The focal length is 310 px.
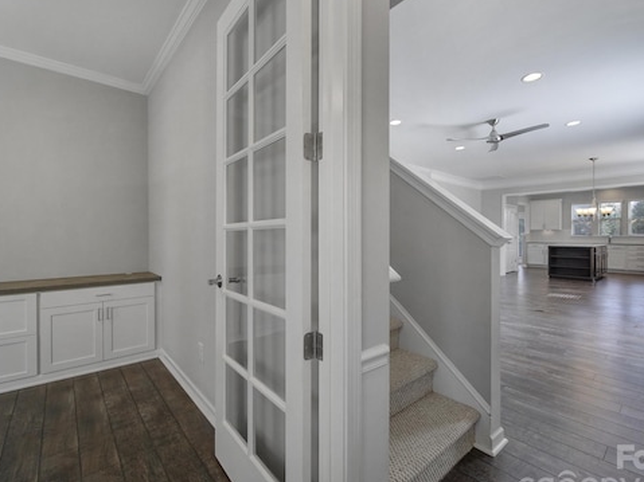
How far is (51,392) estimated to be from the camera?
2.32 meters

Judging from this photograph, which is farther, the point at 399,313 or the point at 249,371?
the point at 399,313

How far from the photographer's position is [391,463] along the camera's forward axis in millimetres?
1377

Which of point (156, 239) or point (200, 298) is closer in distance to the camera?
point (200, 298)

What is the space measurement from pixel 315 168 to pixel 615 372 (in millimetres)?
3222

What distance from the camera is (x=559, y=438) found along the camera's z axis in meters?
1.78

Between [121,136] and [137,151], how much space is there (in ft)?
0.62

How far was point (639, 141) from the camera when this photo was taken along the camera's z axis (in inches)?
198

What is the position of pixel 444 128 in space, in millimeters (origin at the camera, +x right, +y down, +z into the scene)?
(1799, -1665, 4507)

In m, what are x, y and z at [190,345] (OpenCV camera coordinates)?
(-0.97, 0.77, 2.29)

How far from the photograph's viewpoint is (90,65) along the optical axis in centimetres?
280

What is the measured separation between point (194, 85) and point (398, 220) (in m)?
1.72

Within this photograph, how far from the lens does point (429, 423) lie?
1.63m

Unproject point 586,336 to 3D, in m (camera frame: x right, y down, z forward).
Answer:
(3.00, 1.08, 3.48)

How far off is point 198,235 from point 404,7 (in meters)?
2.11

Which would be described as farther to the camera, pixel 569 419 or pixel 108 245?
pixel 108 245

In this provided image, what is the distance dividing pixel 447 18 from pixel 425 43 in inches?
12.5

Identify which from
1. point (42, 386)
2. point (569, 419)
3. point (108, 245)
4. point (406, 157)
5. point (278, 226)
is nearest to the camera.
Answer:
point (278, 226)

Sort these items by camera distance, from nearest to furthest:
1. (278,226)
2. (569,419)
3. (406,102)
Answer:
1. (278,226)
2. (569,419)
3. (406,102)

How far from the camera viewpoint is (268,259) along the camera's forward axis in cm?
128

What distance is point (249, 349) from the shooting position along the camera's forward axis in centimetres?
136

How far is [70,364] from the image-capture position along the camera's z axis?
2.54 m

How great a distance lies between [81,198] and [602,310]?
6.89 meters
